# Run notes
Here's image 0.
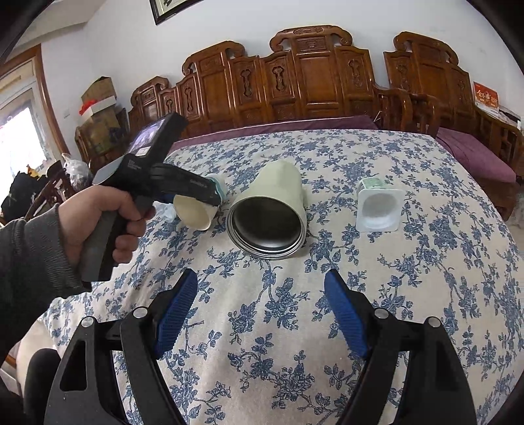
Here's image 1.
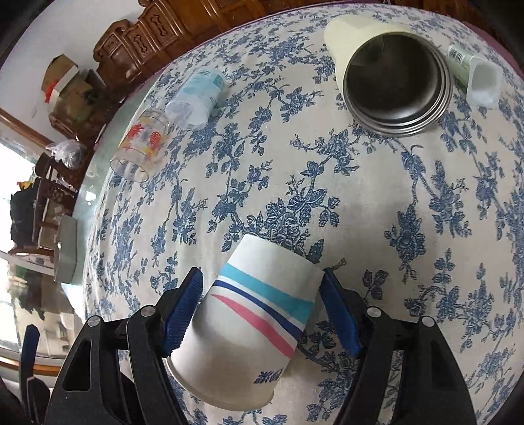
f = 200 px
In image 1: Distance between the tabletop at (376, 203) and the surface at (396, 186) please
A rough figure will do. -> 0.02 m
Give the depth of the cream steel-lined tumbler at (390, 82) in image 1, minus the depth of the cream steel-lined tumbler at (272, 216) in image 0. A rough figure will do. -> -0.14 m
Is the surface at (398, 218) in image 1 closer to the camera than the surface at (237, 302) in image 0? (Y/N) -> Y
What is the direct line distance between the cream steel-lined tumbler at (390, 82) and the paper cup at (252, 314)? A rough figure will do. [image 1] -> 0.19 m
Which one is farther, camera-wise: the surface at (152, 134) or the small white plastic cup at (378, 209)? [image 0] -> The small white plastic cup at (378, 209)
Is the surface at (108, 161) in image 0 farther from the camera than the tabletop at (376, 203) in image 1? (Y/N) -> Y
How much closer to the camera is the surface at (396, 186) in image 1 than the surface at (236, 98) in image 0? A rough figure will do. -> 1.08 m
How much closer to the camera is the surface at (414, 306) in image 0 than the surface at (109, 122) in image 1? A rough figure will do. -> 0.93 m
